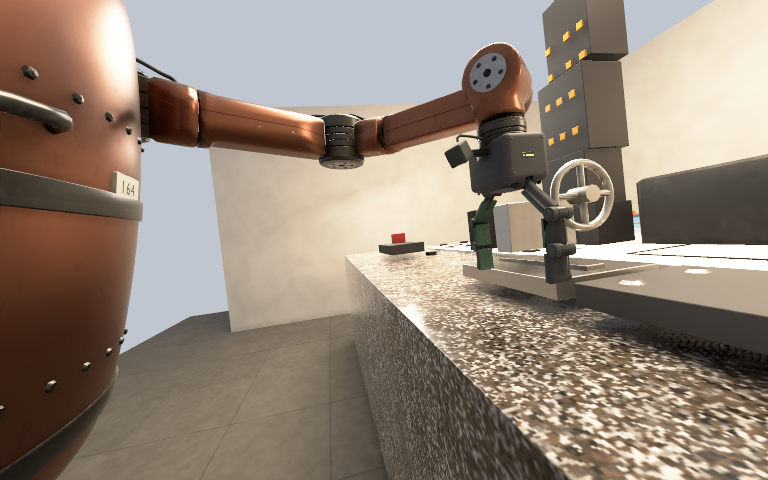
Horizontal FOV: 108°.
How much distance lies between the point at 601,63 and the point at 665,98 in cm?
244.2

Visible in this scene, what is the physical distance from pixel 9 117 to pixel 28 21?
0.197 feet

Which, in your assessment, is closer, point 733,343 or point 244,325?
point 733,343

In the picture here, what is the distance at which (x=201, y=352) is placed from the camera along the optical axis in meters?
2.500

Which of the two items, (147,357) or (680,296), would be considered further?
(147,357)

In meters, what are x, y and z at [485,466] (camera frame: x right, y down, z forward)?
(0.087, 0.194, 0.241)

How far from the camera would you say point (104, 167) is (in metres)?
0.217

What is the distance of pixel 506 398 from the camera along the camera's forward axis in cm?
22.0

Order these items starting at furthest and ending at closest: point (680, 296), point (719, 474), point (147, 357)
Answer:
point (147, 357) → point (680, 296) → point (719, 474)

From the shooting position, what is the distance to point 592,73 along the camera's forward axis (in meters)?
1.034

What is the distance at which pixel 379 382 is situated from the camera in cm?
93.4

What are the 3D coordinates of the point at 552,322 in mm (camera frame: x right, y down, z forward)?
(220, 108, 367)

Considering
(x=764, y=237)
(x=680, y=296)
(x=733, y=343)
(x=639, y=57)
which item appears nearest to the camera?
(x=733, y=343)

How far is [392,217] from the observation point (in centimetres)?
335.8

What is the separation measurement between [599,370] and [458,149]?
260 millimetres

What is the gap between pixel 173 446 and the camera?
129.1cm

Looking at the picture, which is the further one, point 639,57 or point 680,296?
point 639,57

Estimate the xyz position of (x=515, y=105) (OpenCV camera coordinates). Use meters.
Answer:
(0.166, -0.169, 0.354)

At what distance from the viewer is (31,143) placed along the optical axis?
16.4 cm

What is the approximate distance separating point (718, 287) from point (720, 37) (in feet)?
11.189

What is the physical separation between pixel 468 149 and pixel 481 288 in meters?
0.353

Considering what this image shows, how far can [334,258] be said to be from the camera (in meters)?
3.227

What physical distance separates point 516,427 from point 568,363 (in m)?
0.110
